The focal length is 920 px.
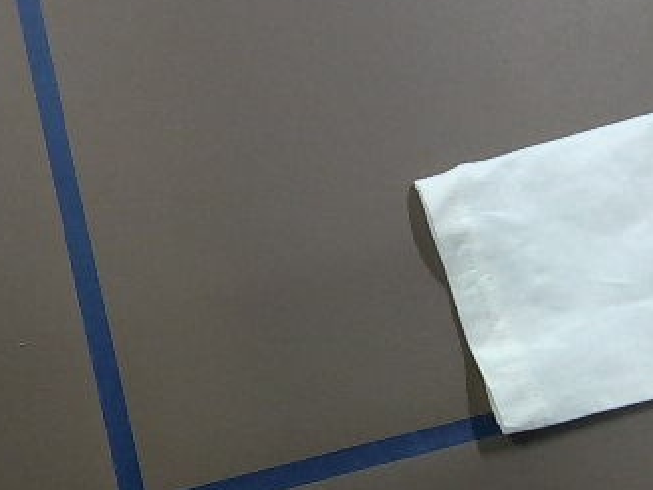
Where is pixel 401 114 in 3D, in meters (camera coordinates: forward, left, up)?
(0.418, -0.034, 0.059)

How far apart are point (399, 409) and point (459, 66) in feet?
0.52

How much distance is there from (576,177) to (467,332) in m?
0.09

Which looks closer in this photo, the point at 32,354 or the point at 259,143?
the point at 32,354

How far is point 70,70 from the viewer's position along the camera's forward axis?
40.5 centimetres

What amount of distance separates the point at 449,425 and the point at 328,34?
7.17 inches

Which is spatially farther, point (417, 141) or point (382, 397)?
point (417, 141)

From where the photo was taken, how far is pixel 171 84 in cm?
40.9

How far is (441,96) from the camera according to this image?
42.3 centimetres

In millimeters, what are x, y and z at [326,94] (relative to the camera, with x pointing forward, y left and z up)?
(416, 0, 68)

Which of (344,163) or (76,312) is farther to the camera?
(344,163)

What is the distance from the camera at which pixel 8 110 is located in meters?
0.40

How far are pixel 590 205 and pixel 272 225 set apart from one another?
0.467 feet

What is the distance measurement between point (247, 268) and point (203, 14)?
118 millimetres

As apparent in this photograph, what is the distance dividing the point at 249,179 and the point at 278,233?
2.7cm

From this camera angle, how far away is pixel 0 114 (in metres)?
0.40

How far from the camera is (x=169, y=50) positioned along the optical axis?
1.352ft

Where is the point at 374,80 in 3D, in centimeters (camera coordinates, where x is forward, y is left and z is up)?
(42.1, -2.1, 7.4)

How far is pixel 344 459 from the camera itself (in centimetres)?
38.2

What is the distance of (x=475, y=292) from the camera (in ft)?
1.32

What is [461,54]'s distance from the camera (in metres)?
0.43
